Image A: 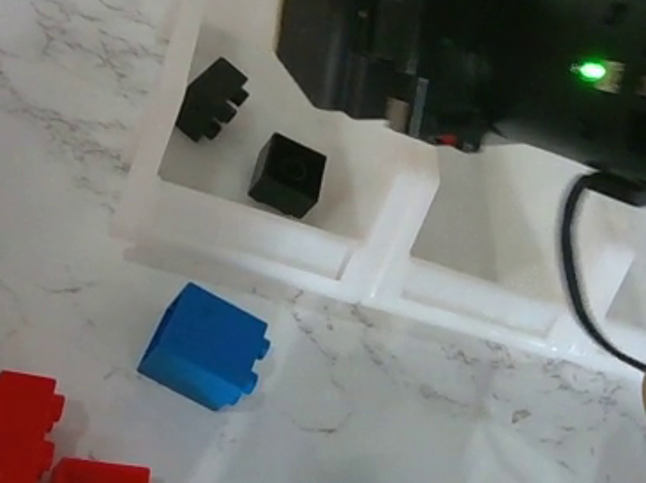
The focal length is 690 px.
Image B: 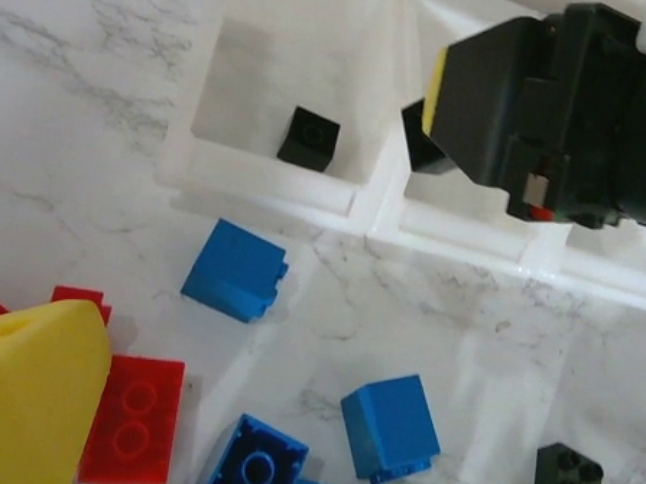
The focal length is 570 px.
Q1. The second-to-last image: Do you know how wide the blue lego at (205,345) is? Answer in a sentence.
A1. That'd be about 4.2 centimetres.

